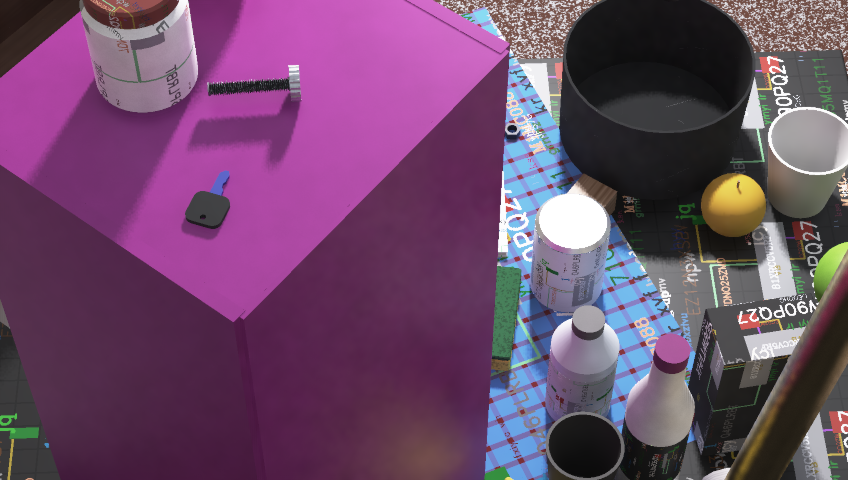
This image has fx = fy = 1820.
[request] Find out if the pot at (654, 89) is farther than 3 meters from the camera
Answer yes or no.
[reply] no
[request] If you stretched a string from the key at (209, 205) straight to the pot at (654, 89), how long would it be?
[reply] Roughly 0.95 meters.
[request] how much behind the bolt at (261, 85) is the cup at (808, 151)
[reply] Close to 0.72 meters.
[request] Is the point at (293, 164) nearer to the camera than the point at (736, 129), or the other way round?
[reply] It looks like the point at (293, 164) is nearer.
